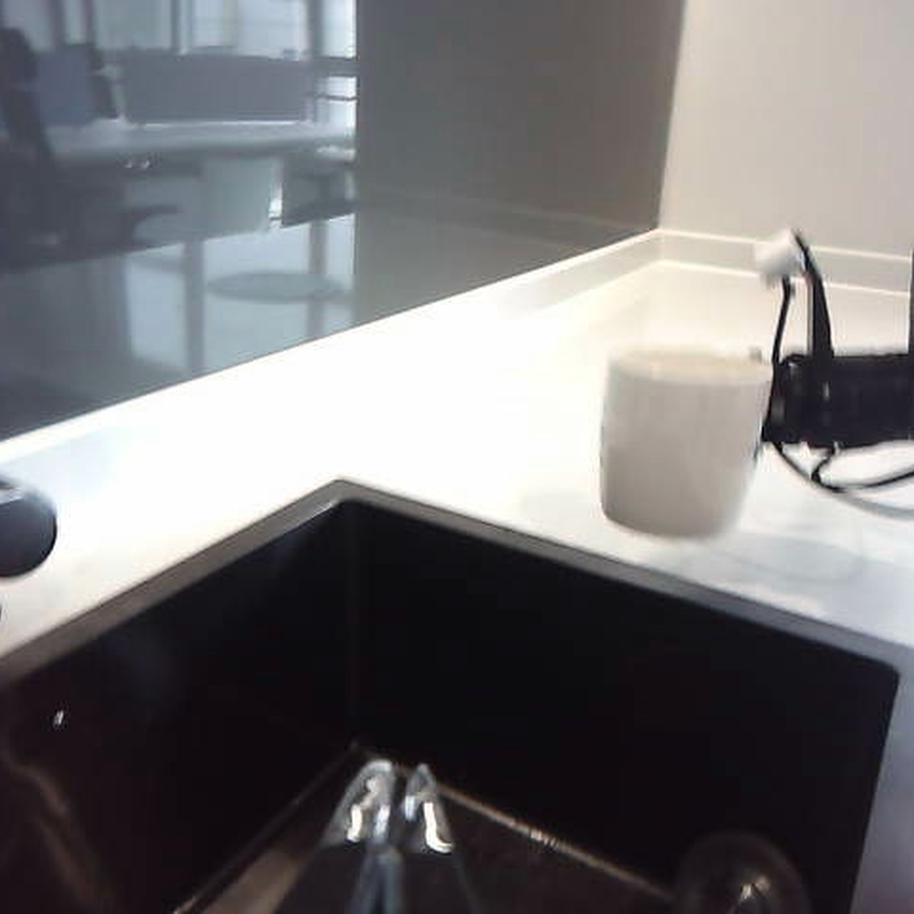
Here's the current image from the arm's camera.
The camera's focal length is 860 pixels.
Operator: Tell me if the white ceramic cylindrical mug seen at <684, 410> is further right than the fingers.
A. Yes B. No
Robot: A
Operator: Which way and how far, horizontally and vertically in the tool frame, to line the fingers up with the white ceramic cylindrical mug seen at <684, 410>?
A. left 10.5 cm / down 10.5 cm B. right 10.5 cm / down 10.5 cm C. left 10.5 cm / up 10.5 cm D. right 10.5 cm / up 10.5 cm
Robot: B
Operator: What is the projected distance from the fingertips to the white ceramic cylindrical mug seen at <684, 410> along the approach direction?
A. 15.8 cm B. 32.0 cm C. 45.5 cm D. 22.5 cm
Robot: B
